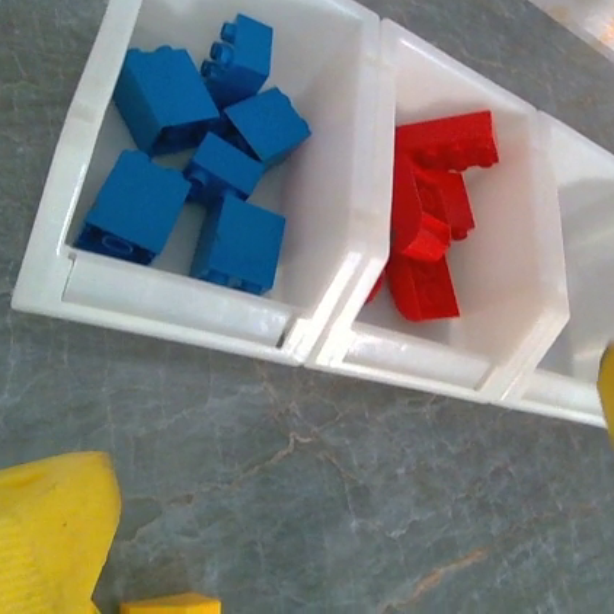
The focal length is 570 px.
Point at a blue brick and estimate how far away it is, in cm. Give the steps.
Location: (265, 120)
Edge pixels: (246, 100), (289, 155)
Size in the image = sqrt((289 - 246)**2 + (155 - 100)**2) = 70 px
Real size ~ 3.5 cm
Depth = focal length * real size / size in the image = 570 * 3.5 / 70 = 28.5 cm
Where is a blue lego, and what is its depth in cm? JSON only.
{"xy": [133, 217], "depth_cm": 23.7}
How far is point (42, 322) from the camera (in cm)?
23.5
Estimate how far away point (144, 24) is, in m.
0.285
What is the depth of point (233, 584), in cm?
24.4
